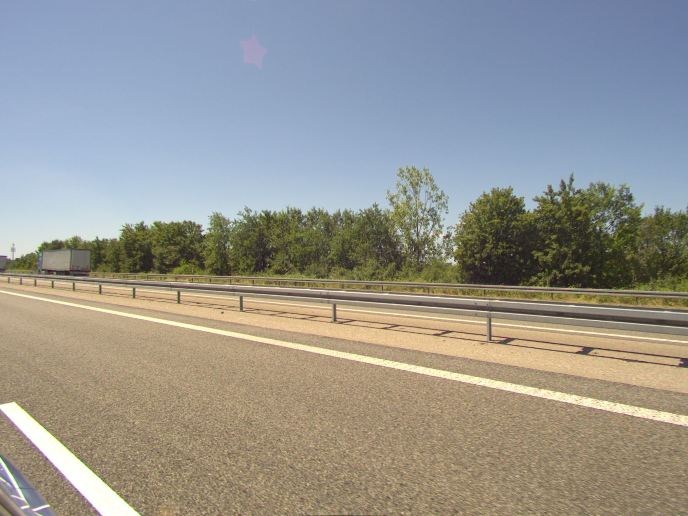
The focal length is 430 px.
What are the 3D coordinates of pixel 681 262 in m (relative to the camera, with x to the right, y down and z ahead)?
(19.29, 0.26, 24.42)

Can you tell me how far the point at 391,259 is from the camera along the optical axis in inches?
1436

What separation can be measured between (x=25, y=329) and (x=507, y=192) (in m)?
27.5

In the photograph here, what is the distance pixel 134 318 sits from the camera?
11.7 meters

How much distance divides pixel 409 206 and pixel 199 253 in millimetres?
38025

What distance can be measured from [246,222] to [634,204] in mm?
38017

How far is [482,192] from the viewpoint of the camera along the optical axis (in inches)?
1213

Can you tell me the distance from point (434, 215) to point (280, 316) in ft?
91.4

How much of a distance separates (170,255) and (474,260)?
156 feet

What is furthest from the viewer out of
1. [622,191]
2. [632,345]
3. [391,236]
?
[391,236]

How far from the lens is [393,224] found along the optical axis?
3946 centimetres

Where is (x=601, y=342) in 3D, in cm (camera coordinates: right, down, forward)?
(474, 152, 788)

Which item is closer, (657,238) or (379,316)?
(379,316)

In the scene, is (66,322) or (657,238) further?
(657,238)

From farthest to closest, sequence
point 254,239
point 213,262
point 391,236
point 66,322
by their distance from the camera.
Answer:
1. point 213,262
2. point 254,239
3. point 391,236
4. point 66,322

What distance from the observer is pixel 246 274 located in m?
48.8

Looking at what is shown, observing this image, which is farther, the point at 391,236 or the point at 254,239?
the point at 254,239

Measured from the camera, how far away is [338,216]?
46.0 meters

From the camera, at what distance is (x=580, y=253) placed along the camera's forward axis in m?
26.7

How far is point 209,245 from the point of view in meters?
58.3

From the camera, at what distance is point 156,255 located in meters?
62.9

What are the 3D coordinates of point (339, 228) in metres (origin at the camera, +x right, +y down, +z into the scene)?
(-0.50, -3.07, 46.12)

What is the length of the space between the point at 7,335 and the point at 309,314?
715cm
